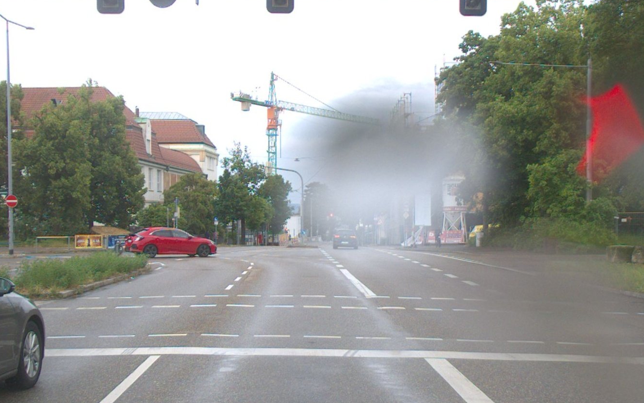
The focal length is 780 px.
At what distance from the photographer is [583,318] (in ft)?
43.8

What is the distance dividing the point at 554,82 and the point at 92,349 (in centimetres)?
3943

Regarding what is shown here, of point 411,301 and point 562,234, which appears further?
point 562,234

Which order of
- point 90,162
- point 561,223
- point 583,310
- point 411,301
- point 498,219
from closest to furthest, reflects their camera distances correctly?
point 583,310
point 411,301
point 561,223
point 498,219
point 90,162

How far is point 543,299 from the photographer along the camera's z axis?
664 inches

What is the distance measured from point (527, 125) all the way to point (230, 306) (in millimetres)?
34498

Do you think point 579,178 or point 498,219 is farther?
point 498,219

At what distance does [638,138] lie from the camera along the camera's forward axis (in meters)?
23.0

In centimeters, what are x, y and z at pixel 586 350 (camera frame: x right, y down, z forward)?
(333, 178, 983)

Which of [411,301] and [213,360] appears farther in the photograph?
[411,301]

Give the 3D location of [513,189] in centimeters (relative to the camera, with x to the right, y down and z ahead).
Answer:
(1149, -66, 4716)

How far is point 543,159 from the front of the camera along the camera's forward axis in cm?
4450

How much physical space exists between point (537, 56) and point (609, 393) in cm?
4154

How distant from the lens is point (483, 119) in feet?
161

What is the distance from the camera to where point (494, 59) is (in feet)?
168

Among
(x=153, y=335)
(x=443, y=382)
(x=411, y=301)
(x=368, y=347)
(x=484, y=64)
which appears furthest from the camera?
(x=484, y=64)

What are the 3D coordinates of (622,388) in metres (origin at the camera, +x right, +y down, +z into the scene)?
(2.86, 1.70, 7.45)

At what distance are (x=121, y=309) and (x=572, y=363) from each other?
26.8ft

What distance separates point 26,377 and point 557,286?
53.3ft

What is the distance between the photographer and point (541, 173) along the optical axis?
41.5 meters

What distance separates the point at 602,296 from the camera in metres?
17.9

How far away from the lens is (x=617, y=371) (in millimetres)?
8366

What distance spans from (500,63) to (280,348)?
43.8m
